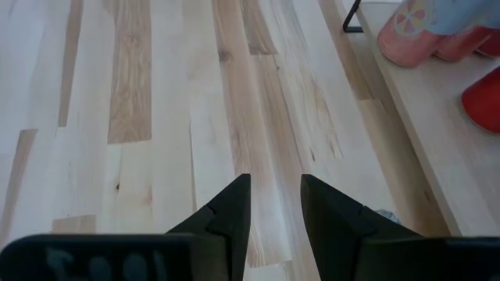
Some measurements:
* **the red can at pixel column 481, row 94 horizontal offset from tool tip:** right by 239mm
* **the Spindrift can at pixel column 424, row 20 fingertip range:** 264mm
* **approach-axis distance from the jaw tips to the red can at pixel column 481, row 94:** 180mm
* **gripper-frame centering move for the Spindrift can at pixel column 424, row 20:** right by 165mm, up by 82mm
